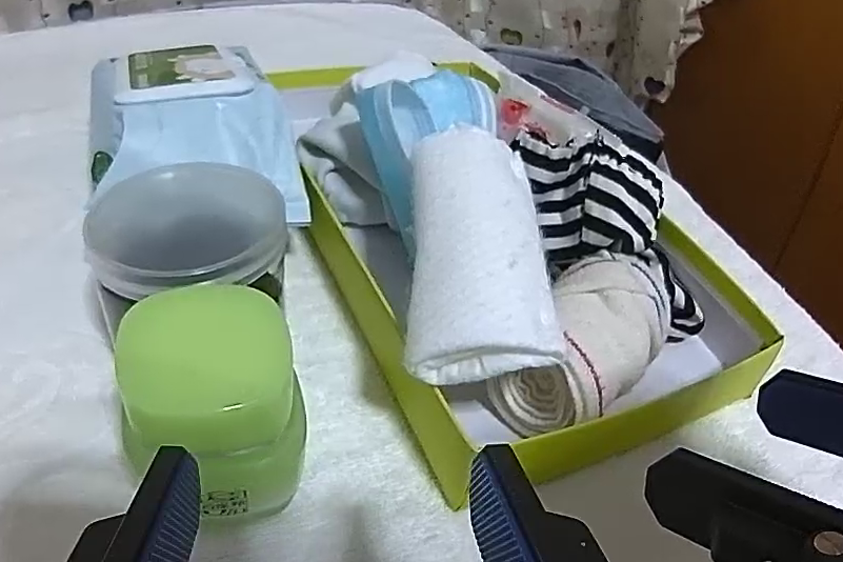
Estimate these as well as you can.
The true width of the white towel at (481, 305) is 4cm.
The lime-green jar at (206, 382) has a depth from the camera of 16cm.
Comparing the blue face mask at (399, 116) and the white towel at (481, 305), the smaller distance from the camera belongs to the white towel.
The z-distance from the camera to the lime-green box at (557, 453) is 19cm.
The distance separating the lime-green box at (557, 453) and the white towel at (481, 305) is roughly 5cm.
